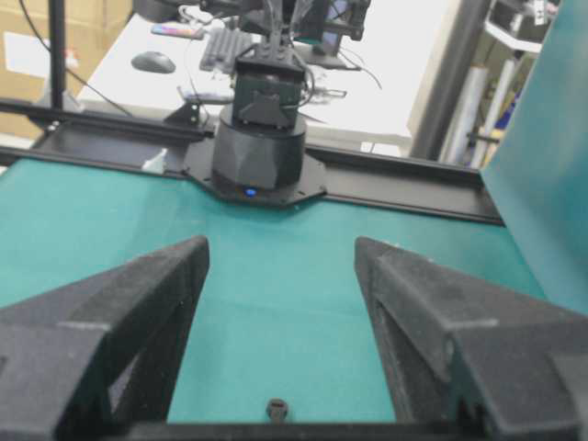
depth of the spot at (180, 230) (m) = 0.697
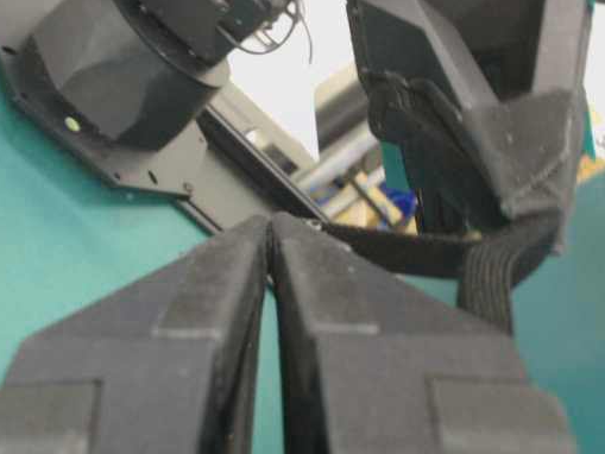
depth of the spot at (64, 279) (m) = 0.437
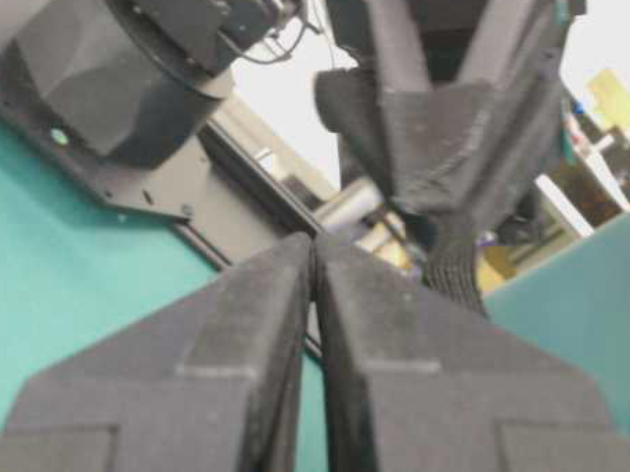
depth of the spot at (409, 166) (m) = 0.150
